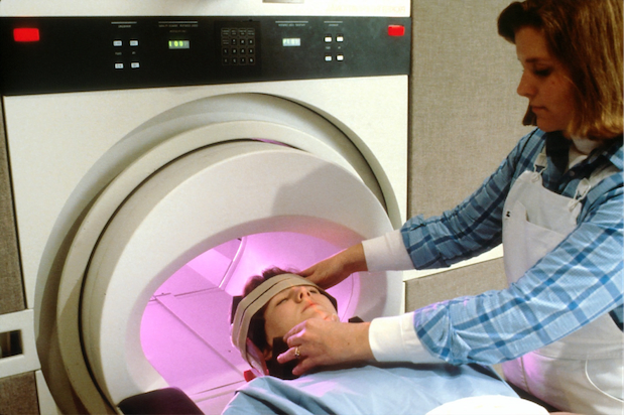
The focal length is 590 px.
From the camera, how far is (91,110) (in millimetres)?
933

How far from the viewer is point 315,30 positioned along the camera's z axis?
1.11 metres

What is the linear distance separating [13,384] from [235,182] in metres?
0.49

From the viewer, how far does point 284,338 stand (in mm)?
1144

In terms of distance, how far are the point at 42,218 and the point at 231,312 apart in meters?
0.51

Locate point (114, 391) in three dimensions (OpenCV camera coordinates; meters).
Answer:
(-0.33, 0.31, 0.99)

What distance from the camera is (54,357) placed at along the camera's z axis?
1026mm

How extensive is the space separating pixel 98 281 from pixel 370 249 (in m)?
0.52

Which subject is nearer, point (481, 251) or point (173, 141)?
point (173, 141)

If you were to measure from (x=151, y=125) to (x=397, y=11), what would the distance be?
548mm

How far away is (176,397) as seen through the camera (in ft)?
3.29

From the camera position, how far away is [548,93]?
87 cm

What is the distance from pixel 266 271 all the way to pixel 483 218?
47 cm

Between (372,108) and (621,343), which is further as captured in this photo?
(372,108)

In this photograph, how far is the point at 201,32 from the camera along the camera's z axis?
3.27ft

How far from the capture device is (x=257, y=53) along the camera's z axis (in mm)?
1050

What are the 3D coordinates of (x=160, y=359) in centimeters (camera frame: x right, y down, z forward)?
(-36, 36, 139)

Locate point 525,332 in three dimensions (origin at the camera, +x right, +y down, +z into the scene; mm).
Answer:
(314, 185, 867)

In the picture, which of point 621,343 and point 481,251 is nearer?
point 621,343

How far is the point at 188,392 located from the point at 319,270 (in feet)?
1.25

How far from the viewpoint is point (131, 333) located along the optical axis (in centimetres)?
100
